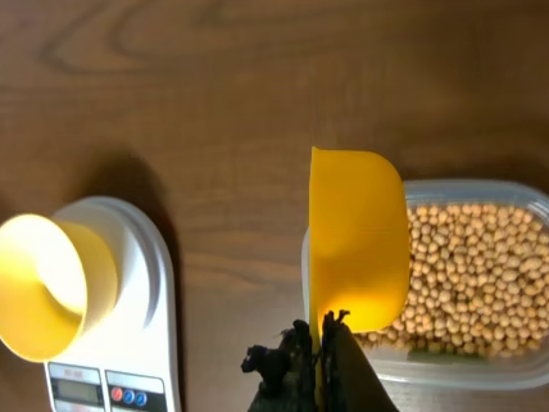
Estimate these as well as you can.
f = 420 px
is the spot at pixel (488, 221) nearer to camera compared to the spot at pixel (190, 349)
Yes.
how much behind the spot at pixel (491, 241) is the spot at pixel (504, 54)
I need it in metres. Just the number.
0.041
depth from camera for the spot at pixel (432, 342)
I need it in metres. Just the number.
0.258
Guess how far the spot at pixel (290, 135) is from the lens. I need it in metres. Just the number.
0.349
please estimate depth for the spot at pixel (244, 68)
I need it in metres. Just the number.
0.365
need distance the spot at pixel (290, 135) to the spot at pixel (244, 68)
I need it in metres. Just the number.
0.074
